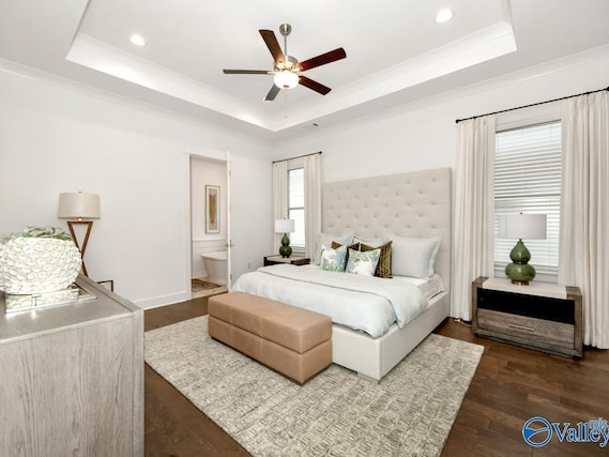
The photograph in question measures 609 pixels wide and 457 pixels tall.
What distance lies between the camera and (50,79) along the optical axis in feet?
10.2

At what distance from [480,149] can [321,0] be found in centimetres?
240

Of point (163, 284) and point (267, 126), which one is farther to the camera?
point (267, 126)

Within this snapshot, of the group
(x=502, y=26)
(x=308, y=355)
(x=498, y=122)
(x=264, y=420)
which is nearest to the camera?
(x=264, y=420)

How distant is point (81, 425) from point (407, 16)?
11.7 feet

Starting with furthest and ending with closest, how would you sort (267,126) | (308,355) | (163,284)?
(267,126) → (163,284) → (308,355)

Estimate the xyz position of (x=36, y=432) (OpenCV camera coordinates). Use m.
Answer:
(-0.80, 0.61, 0.83)

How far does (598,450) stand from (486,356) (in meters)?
1.04

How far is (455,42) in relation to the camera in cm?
313

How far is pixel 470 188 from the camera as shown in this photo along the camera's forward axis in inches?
139

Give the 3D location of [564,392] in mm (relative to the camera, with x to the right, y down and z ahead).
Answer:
(1874, 1186, 2188)

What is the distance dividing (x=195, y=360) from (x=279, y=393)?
0.93m

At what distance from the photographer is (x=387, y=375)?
7.73ft

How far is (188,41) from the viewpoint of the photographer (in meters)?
2.97

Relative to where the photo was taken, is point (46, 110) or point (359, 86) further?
point (359, 86)

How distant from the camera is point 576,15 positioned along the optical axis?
2447 millimetres

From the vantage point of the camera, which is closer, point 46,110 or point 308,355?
point 308,355

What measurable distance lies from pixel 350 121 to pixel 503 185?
7.61 ft

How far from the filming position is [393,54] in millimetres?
3327

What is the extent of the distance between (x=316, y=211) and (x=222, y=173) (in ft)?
9.28

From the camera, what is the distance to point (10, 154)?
2.87m

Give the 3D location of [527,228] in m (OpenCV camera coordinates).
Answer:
(2.12, 0.00, 2.88)

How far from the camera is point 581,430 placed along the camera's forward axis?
5.95 ft
